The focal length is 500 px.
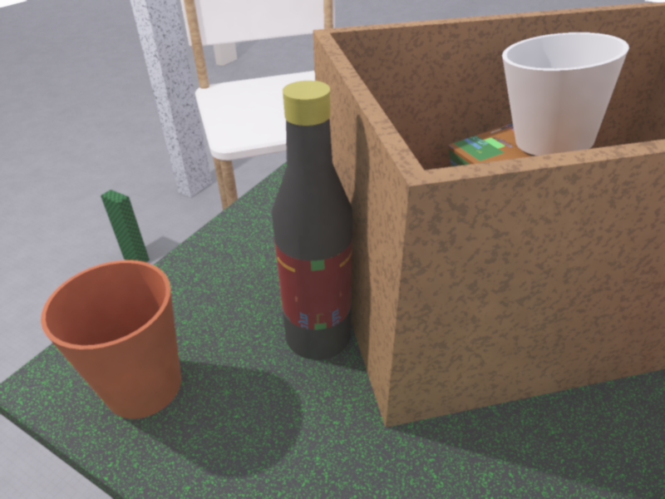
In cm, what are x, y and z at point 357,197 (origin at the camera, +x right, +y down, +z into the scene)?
(1.8, -3.8, 36.8)

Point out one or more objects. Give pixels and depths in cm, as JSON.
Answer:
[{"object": "bottle", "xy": [312, 229], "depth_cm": 35.0}, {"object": "cup", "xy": [111, 314], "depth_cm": 40.7}]

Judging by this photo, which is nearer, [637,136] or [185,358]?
[185,358]

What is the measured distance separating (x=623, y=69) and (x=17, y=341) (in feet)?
4.80

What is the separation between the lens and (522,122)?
1.383ft

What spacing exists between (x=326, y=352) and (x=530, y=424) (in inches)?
6.75

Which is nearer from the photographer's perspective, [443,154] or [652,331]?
[652,331]

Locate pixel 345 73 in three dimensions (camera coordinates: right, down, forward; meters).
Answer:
(0.009, -0.127, 0.364)

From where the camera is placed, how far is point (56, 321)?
0.36m

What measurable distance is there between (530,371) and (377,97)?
0.28m

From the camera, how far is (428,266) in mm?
287

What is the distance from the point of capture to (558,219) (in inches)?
11.26

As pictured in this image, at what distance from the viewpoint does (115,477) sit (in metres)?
0.36

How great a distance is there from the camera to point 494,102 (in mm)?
515

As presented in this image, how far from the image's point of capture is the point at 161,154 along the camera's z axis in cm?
210.2

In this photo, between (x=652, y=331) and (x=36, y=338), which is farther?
(x=36, y=338)

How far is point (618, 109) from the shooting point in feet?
1.82

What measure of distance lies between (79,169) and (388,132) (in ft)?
6.67
